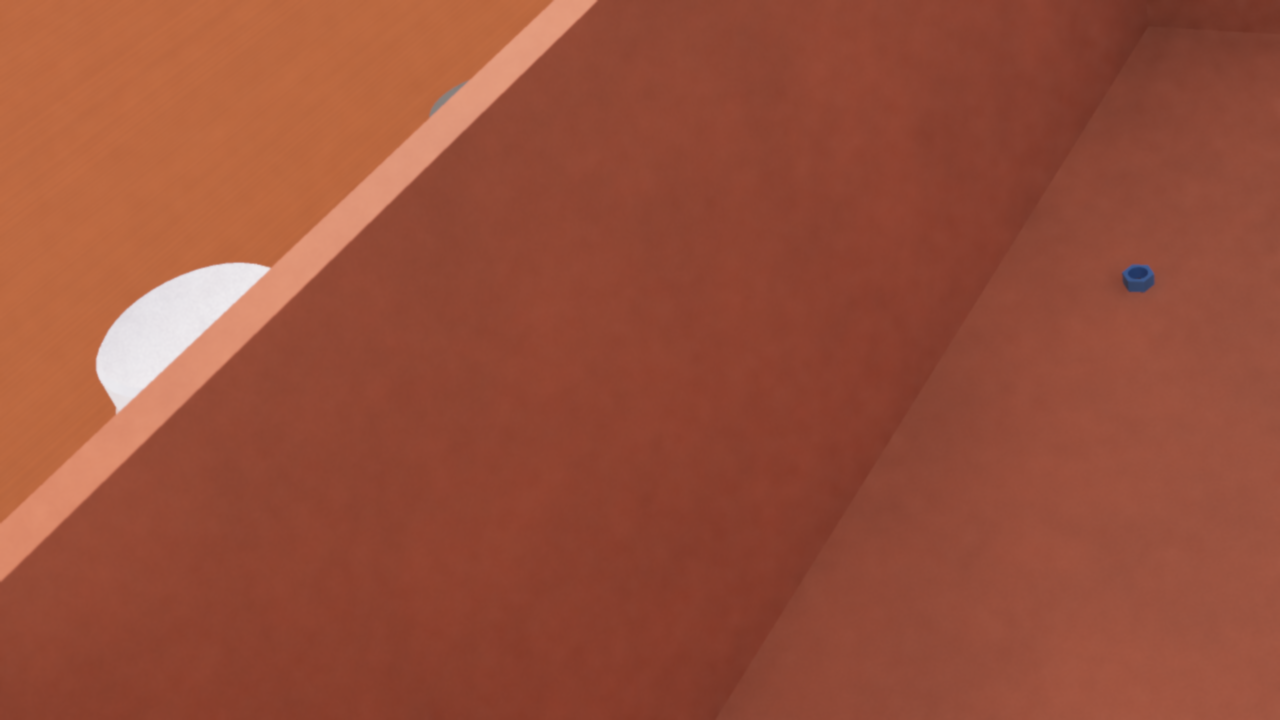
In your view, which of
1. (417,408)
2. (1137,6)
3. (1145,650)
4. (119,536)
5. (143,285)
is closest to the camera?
(119,536)

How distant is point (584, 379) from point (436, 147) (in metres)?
0.079

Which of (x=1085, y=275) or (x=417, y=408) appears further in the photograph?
(x=1085, y=275)

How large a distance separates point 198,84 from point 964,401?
537mm

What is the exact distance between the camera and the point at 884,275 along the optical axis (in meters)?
0.521

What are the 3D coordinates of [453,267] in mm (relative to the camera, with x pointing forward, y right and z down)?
(340, -39, -20)

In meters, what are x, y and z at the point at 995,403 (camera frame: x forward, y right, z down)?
(0.549, 0.121, 0.015)

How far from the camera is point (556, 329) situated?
0.375 meters

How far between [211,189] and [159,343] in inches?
20.11

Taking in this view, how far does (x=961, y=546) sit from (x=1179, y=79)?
0.889 ft

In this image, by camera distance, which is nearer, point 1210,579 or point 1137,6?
point 1210,579

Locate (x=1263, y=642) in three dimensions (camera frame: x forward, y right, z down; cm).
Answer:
(45.0, 17.5, 7.9)

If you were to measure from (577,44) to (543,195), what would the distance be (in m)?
0.035

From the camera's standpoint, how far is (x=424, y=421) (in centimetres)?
34.0

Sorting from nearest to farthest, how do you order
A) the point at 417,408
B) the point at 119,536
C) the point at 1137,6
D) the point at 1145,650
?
the point at 119,536, the point at 417,408, the point at 1145,650, the point at 1137,6

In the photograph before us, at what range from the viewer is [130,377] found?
0.436 m

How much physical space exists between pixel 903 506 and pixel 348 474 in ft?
0.812

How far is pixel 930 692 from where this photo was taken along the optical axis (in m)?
0.465

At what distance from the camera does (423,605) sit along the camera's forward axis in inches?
13.82

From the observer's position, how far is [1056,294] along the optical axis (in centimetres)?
58.5

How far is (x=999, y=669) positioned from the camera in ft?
1.525

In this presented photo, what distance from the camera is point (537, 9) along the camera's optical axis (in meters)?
1.130

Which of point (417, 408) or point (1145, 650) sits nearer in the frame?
point (417, 408)
